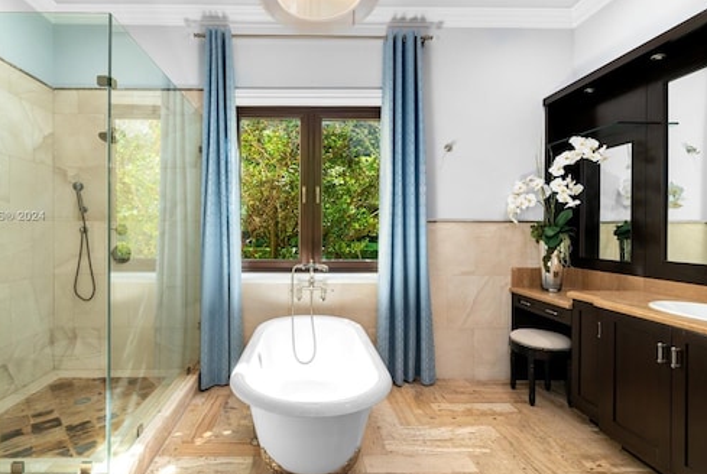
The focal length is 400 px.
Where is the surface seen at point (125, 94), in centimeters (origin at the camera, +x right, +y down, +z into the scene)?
(-112, -70, 182)

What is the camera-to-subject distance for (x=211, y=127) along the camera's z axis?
9.04 feet

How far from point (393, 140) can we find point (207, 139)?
136 cm

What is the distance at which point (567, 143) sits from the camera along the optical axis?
3094 mm

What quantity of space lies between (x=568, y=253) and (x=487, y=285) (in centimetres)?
61

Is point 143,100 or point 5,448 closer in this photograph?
point 5,448

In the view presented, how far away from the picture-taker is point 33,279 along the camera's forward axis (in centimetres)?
179

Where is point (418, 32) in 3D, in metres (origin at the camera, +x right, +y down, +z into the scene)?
(0.48, -1.55, 2.97)

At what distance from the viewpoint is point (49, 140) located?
1794mm

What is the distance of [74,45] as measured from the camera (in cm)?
172

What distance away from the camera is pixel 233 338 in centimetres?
287

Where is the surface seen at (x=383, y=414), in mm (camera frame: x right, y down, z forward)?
(179, 1117, 2616)

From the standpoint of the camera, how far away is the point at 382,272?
2.95m

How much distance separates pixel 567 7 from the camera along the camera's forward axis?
3064 mm

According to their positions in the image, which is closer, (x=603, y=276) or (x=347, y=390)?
(x=347, y=390)

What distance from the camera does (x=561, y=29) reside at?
3147 millimetres

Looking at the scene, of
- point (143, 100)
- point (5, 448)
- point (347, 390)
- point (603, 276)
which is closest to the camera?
point (5, 448)

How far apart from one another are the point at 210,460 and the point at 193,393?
2.58ft

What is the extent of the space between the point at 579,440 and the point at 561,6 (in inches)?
117

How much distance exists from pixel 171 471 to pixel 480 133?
2.96 meters

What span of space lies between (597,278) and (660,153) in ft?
2.96

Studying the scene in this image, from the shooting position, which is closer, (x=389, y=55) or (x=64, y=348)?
(x=64, y=348)

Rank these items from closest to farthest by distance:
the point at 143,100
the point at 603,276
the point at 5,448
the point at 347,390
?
the point at 5,448, the point at 143,100, the point at 347,390, the point at 603,276
